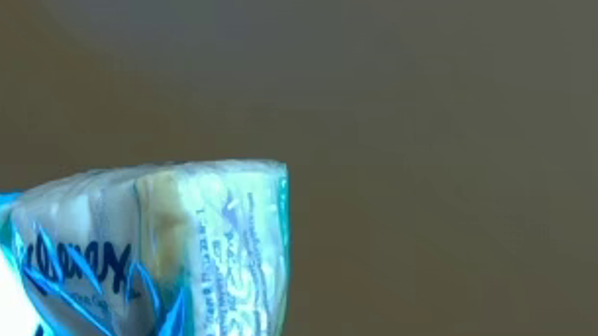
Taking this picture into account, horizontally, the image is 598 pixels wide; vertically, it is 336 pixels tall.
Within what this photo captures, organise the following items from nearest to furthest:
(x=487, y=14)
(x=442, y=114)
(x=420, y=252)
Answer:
(x=487, y=14) < (x=442, y=114) < (x=420, y=252)

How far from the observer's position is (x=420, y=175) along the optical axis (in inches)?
10.13

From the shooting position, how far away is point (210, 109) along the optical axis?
0.231 metres

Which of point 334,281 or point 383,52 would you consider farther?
point 334,281

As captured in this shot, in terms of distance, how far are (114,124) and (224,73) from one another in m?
0.047

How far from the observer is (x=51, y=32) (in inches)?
8.15

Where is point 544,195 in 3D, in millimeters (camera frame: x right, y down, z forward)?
(96, 11, 269)

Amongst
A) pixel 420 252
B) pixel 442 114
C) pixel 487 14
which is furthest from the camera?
pixel 420 252

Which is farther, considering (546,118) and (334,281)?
(334,281)

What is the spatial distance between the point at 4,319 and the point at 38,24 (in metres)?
0.097

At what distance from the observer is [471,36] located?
0.733ft

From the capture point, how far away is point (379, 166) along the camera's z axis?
0.829 ft

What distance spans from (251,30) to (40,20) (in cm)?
7.1

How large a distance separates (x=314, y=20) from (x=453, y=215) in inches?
4.16

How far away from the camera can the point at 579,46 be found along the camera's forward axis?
0.750 feet

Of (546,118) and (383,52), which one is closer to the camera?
(383,52)

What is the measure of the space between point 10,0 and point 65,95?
0.038 metres

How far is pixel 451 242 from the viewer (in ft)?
0.920

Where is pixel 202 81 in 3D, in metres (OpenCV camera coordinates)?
(-0.035, -0.031, 0.224)

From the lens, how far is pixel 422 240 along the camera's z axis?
27.8 cm

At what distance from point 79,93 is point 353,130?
0.334ft

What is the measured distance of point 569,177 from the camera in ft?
0.865

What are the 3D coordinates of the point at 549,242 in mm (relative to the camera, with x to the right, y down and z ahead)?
(104, 32, 284)
